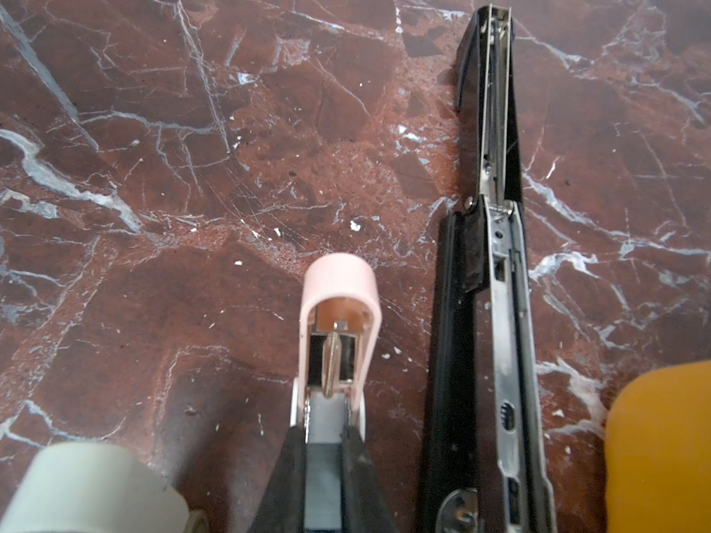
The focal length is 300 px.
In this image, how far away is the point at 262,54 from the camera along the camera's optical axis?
0.203 meters

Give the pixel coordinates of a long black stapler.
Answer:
(499, 276)

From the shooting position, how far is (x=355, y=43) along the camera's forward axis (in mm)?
218

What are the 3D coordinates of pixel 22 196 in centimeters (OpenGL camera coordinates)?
(-18.1, 3.6, -14.3)

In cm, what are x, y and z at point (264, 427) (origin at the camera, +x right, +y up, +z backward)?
(-4.0, -6.5, -12.5)

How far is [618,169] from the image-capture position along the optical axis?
0.683ft

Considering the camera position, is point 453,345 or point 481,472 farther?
point 453,345

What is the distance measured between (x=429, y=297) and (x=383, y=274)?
25 millimetres

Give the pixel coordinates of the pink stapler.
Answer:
(339, 296)

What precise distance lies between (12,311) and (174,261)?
0.076 m

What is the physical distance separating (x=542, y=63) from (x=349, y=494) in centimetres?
28.3

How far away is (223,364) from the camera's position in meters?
0.131

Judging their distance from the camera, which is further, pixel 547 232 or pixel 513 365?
pixel 547 232

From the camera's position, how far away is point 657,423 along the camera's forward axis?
0.125 meters

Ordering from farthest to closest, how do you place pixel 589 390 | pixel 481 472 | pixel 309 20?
pixel 309 20, pixel 589 390, pixel 481 472

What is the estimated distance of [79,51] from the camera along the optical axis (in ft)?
0.597

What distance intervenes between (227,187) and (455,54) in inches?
7.32

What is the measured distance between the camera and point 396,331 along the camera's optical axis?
0.492 ft

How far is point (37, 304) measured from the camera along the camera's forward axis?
0.414ft
